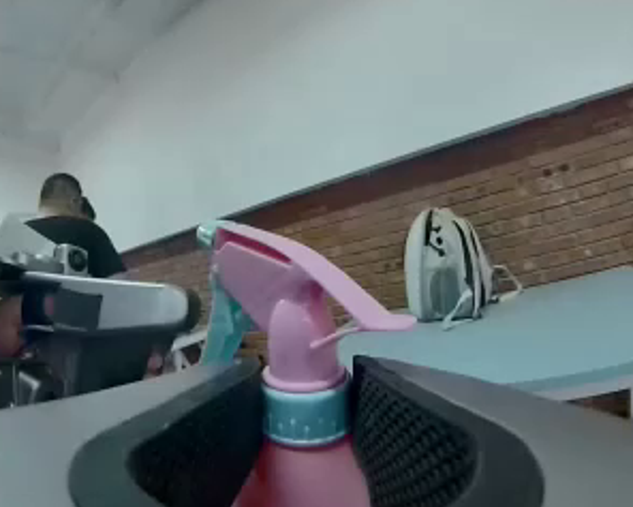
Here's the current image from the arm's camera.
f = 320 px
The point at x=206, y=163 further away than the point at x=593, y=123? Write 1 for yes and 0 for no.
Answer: 1
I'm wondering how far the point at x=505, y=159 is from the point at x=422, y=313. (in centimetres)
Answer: 74 cm.
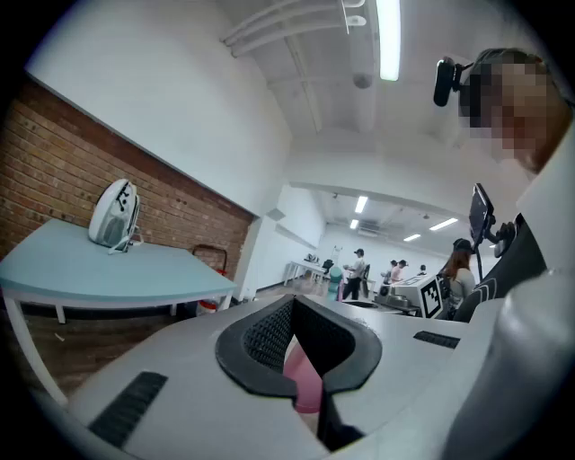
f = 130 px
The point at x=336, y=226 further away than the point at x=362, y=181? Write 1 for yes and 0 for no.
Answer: 1
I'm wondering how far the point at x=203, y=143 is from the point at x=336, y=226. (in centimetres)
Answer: 613 cm.
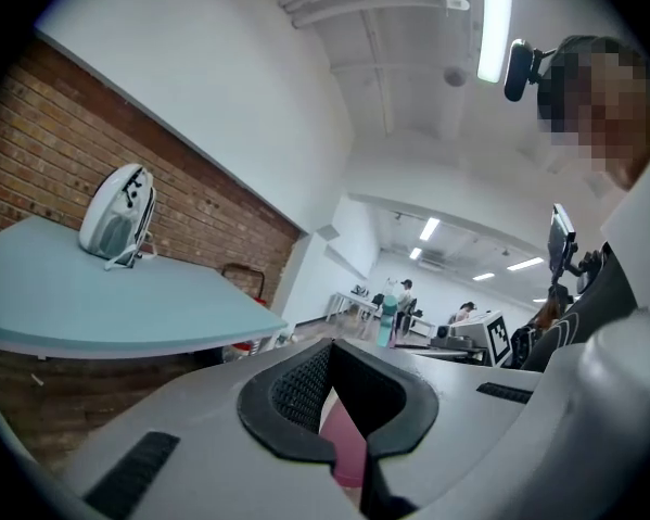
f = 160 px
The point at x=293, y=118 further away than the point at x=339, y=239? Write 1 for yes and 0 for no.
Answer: 0
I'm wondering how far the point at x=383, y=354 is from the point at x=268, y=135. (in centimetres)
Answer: 145 cm.
